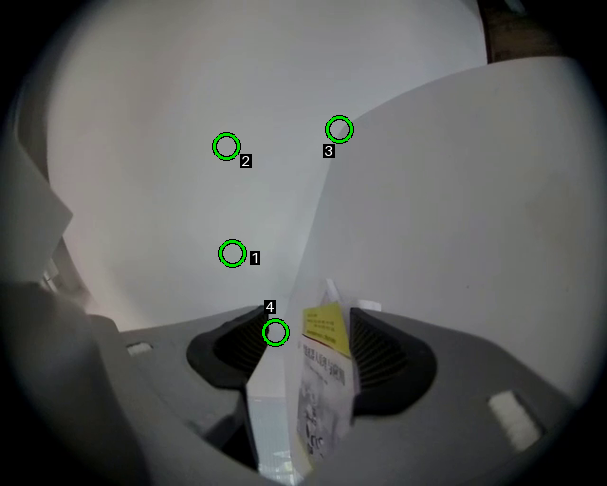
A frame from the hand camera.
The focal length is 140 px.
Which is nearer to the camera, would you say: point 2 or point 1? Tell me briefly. Point 2 is nearer.
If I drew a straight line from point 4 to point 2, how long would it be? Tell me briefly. They're about 31.8 in apart.
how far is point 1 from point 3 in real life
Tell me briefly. 18.2 in
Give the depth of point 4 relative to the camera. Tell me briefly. Maybe 26.3 in.
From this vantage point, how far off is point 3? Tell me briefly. It's roughly 11.4 in from the lens.
